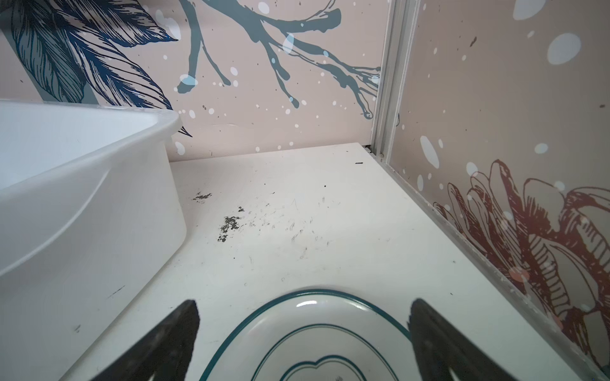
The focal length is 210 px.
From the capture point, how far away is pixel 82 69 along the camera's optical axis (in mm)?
375

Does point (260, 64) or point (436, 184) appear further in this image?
point (260, 64)

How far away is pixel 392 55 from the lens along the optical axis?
1.392 feet

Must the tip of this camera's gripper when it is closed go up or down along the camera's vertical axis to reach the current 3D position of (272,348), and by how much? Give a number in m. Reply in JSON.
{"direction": "down", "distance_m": 0.076}

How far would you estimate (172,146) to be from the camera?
459mm

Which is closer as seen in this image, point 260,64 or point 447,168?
point 447,168

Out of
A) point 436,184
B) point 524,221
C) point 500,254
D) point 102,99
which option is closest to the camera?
point 524,221

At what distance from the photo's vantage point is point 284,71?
0.429 metres

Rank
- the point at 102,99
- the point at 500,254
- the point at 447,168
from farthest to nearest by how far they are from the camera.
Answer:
the point at 102,99
the point at 447,168
the point at 500,254

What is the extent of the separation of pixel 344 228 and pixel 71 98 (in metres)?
0.533

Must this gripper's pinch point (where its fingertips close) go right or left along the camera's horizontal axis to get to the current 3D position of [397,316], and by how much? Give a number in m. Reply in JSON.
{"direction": "right", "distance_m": 0.089}

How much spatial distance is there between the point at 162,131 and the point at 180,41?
288 mm

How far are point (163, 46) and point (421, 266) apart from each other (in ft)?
1.685

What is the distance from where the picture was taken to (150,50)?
0.378 meters

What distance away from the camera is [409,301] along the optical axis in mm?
211

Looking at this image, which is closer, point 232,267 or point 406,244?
point 232,267

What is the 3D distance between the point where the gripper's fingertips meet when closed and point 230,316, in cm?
14.4

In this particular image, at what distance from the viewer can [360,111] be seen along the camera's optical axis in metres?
0.494

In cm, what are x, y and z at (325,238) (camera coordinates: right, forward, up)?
(2.8, 27.8, -6.2)

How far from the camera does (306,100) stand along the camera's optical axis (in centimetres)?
46.2

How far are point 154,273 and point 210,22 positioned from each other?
0.383 m

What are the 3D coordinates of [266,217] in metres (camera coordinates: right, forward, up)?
(-0.055, 0.312, -0.041)

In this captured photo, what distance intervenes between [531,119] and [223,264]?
362 mm

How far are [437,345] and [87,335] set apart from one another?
0.239 metres

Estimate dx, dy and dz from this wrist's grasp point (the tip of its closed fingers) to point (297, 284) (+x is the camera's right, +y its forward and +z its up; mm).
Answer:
(-6, 134, -46)

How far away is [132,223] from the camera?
0.184 m

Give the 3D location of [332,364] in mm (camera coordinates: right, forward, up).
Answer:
(23, 172, -133)
